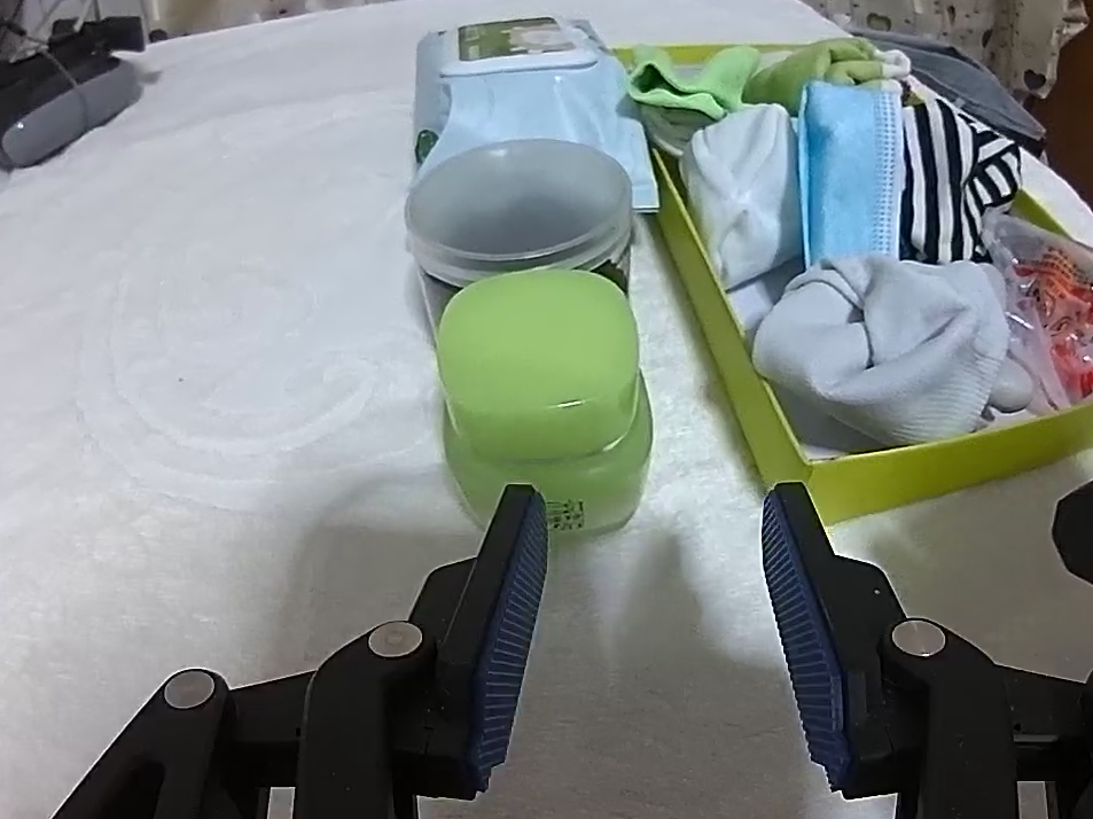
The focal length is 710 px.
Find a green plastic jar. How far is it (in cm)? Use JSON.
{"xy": [546, 403], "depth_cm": 15.0}
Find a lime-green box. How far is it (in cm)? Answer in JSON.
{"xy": [852, 485], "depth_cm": 17.7}
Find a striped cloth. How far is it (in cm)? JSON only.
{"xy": [960, 164], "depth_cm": 24.0}
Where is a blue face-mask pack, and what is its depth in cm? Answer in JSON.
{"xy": [521, 77], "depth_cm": 25.7}
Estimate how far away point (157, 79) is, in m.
0.445
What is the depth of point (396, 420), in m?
0.216
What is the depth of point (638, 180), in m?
0.261
